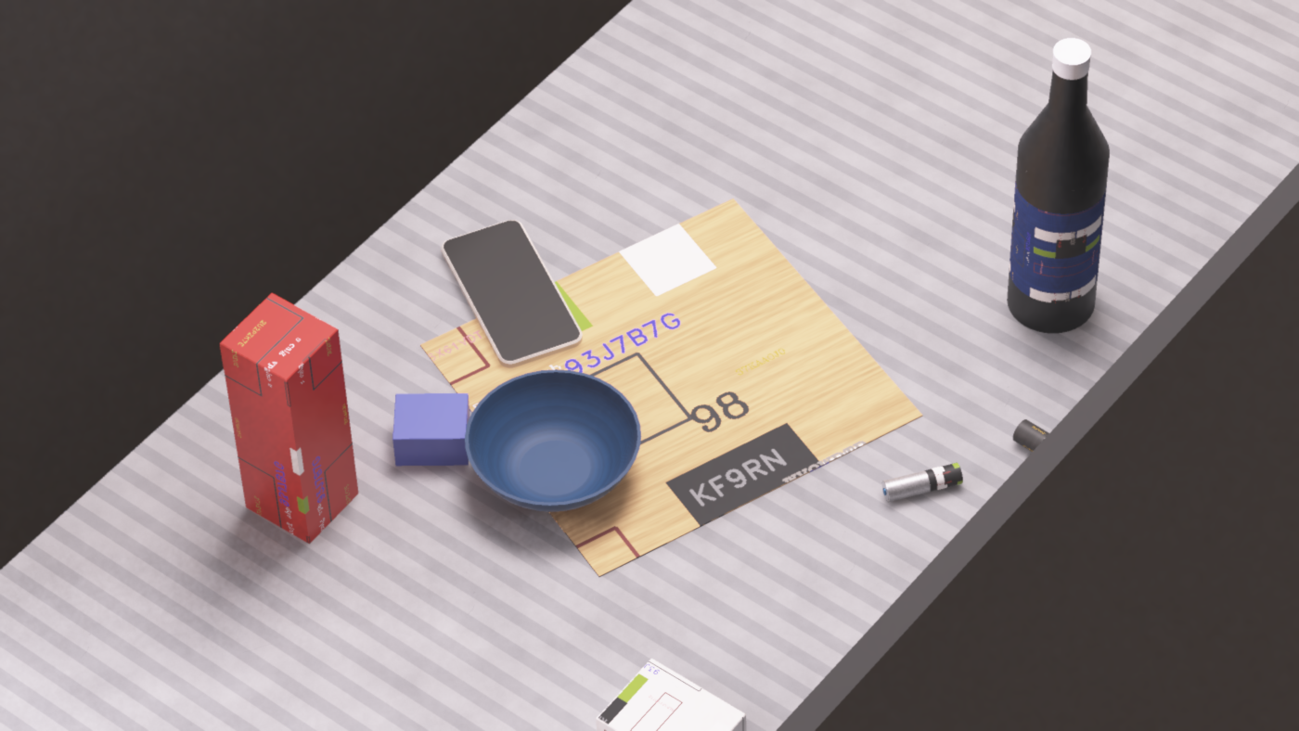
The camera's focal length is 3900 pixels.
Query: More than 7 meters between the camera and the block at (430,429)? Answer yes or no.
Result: no
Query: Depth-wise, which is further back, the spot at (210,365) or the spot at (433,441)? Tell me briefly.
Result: The spot at (210,365) sits farther back.
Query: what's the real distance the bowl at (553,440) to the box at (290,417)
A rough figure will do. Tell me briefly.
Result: Estimated: 0.3 meters.
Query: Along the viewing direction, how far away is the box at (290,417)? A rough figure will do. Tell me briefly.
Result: The box at (290,417) sits about 3.1 meters away.
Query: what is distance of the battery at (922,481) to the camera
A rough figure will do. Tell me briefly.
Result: I'd estimate 3.2 meters.
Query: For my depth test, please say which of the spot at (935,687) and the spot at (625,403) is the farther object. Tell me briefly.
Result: That would be the spot at (625,403).
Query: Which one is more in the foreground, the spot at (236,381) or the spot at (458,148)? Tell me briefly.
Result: It's the spot at (236,381).
